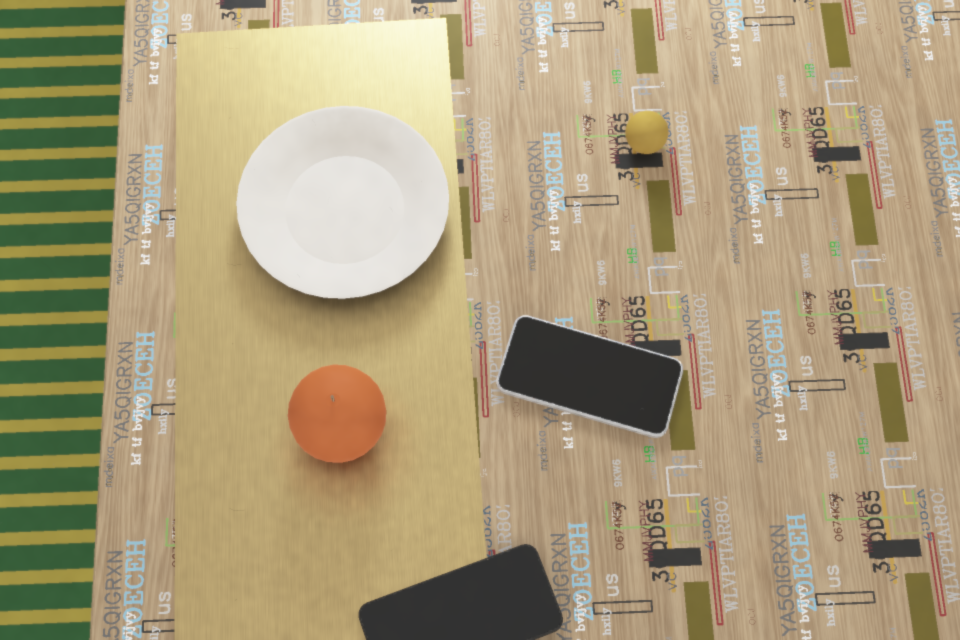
depth of the phone at x=471, y=603
Measure in metres. Number only. 1.14
depth of the plate at x=342, y=202
Measure in metres. Number only. 1.27
depth of the point at x=331, y=538
Measure in metres. Number only. 1.16
depth of the ball at x=646, y=132
Measure in metres. Number only. 1.26
depth of the point at x=434, y=361
Measure in metres. Number only. 1.22
depth of the point at x=471, y=55
Measure in metres. Number only. 1.33
What is the distance between the camera and the point at x=306, y=177? Measure in metres. Number only. 1.28
